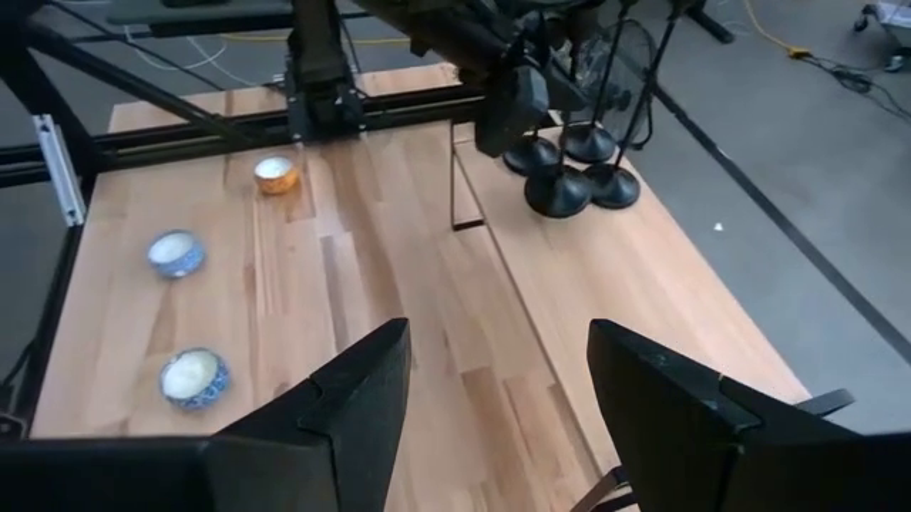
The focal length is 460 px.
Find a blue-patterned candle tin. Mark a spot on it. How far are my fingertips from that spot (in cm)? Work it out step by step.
Where the fingertips would meet: pixel (509, 334), depth ≈ 10.9 cm
Blue-patterned candle tin: pixel (194, 357), depth ≈ 49.6 cm
Ahead = object depth − fingertip depth = 49.6 − 10.9 = 38.7 cm
Right of the fingertips ≈ -30.4 cm
Down from the fingertips ≈ 9.1 cm
Straight-line distance = √(ahead² + right² + down²) = √(38.7² + (-30.4)² + 9.1²) = 50.0 cm
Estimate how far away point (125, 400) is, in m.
0.50
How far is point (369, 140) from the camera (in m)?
0.79
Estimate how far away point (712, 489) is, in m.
0.06
